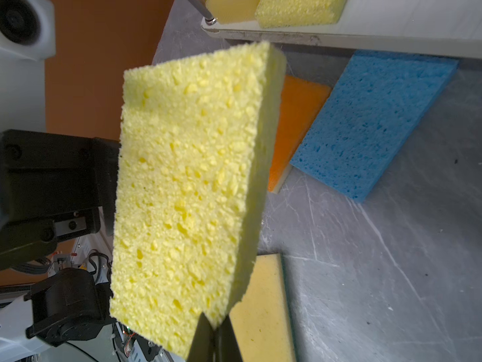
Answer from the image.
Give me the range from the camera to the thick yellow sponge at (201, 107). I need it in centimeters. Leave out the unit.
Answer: 8.2
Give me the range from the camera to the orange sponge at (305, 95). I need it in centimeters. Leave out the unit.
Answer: 23.6
